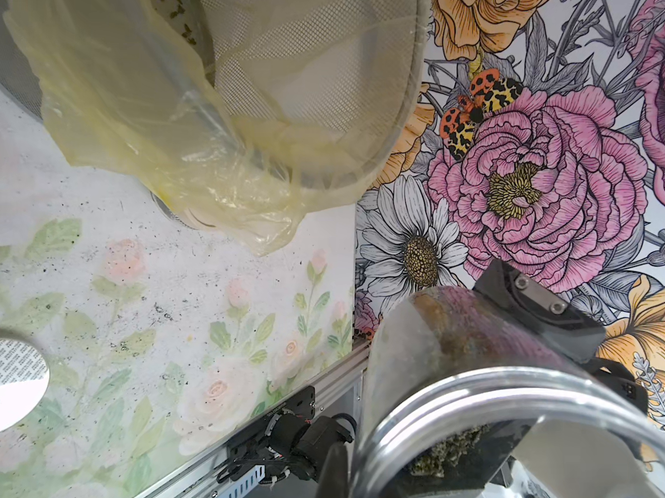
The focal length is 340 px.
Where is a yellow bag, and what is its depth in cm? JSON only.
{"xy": [263, 147], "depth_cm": 16.8}
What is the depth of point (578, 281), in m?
0.592
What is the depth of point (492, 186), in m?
0.644
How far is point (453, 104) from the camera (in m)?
0.659
